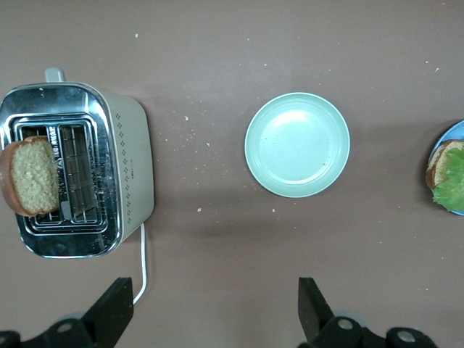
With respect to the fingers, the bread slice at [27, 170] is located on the left.
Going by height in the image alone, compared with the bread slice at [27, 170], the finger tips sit lower.
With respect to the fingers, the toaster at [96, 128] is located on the left.
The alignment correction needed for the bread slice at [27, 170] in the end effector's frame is 0.259 m left and 0.054 m up.
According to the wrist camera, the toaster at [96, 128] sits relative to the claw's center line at 0.108 m up.
